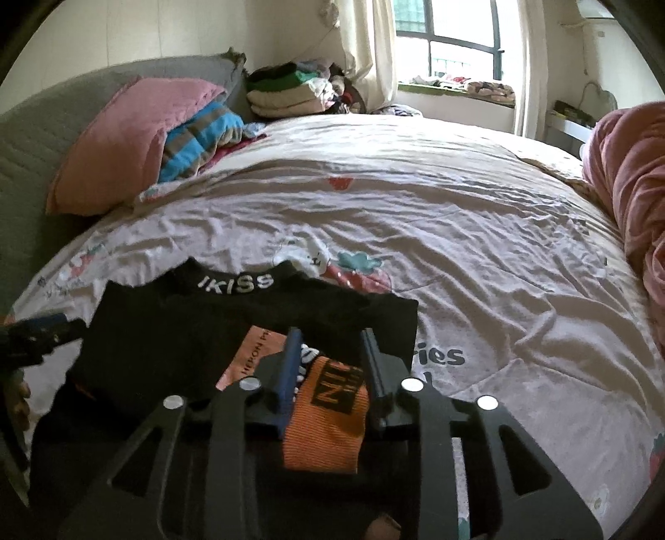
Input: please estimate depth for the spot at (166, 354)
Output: around 20.2 cm
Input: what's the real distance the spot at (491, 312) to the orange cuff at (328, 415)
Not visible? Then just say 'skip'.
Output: around 18.5 cm
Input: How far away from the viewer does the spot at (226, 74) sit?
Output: around 113.5 cm
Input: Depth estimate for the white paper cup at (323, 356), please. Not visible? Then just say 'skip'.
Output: skip
